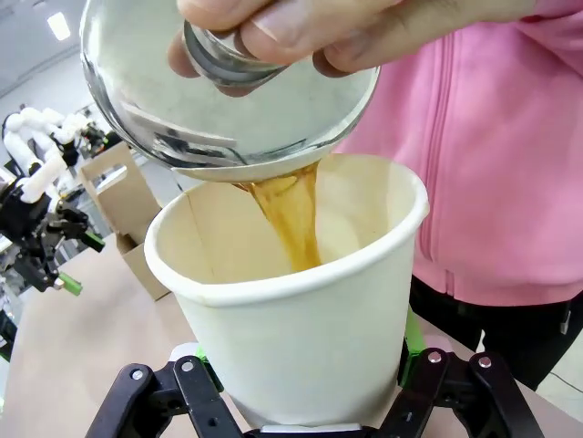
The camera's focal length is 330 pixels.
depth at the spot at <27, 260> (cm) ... 34.1
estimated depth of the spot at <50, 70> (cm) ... 402.4
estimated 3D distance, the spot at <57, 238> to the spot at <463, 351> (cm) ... 51.6
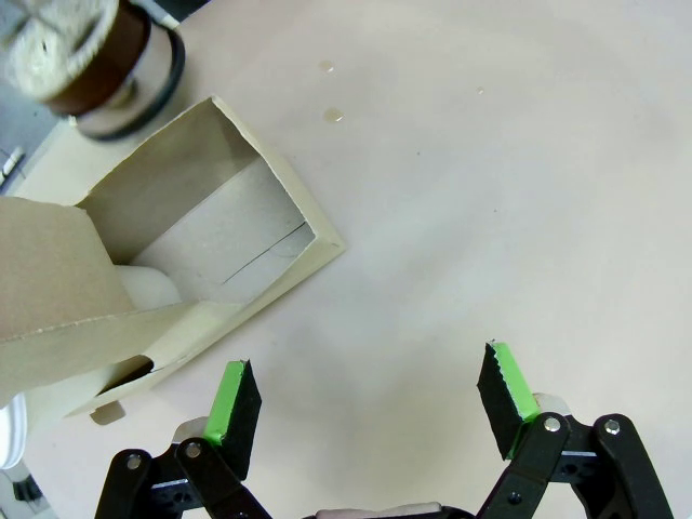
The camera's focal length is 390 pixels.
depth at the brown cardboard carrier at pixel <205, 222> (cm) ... 25.7
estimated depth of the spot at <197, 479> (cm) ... 7.8
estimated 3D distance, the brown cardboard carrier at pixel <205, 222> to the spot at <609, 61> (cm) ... 32.5
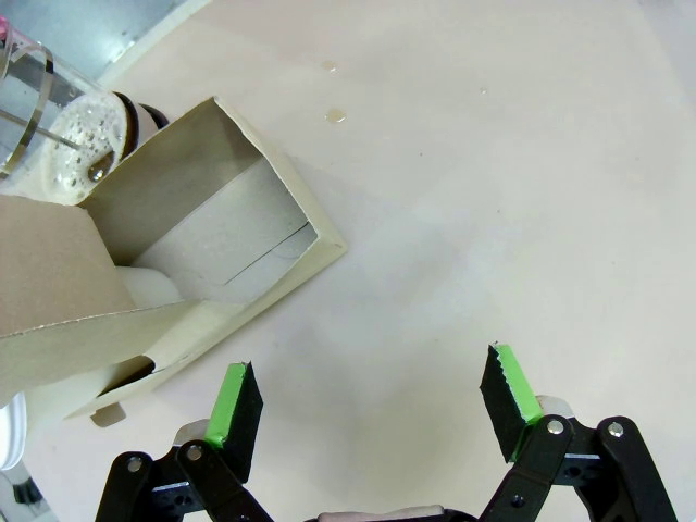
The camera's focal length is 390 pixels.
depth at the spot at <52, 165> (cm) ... 18.0
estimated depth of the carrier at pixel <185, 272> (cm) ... 25.7
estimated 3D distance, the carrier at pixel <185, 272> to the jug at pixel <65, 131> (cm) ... 12.5
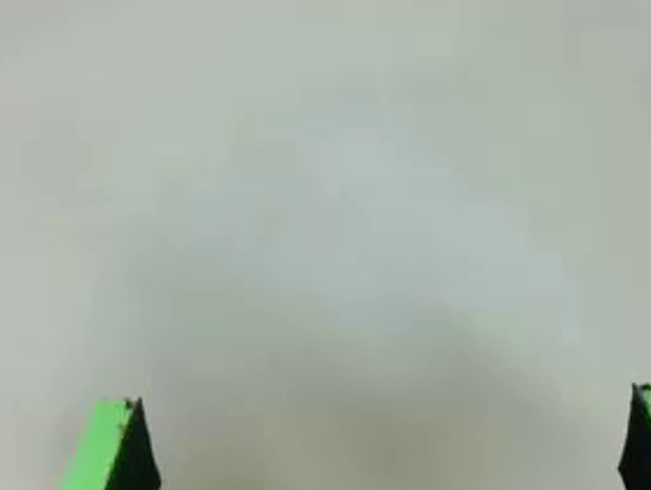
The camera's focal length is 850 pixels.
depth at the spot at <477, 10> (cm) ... 25.9
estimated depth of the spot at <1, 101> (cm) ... 24.3
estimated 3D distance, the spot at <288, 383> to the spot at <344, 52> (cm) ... 10.1
